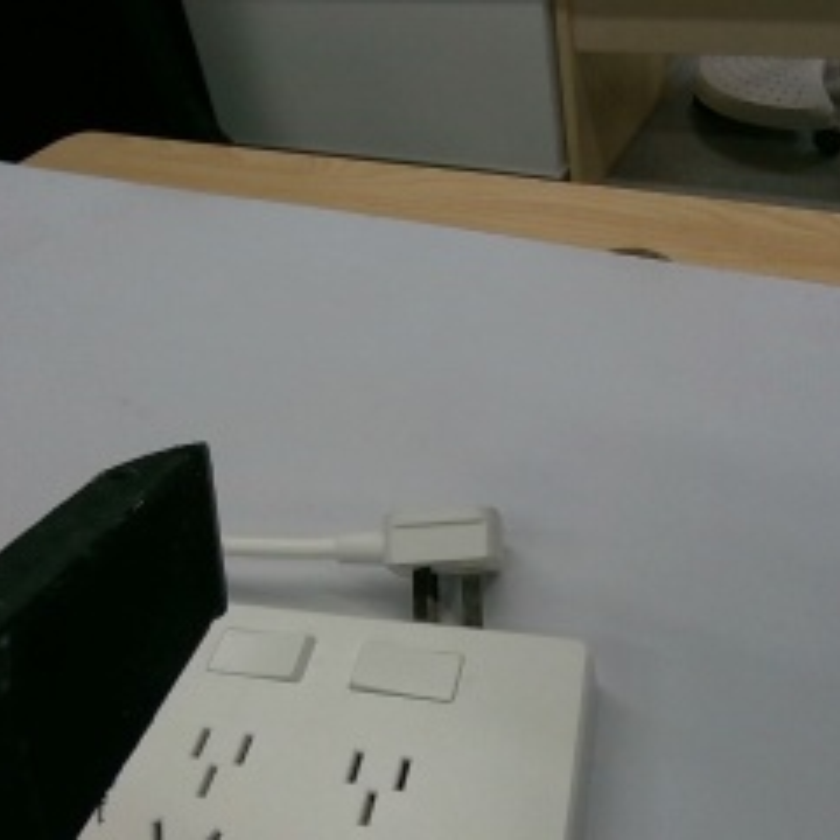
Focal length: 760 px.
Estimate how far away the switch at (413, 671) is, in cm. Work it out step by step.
Physical size: about 2.8 cm
Opposite edges: (357, 664), (458, 678)
Apparent size = sqrt((458 - 357)^2 + (678 - 664)^2) = 102 px
Distance = focal length * physical size / apparent size = 760 * 2.8 / 102 = 20.9 cm
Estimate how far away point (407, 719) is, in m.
0.198
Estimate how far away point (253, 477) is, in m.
0.303
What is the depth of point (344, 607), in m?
0.254
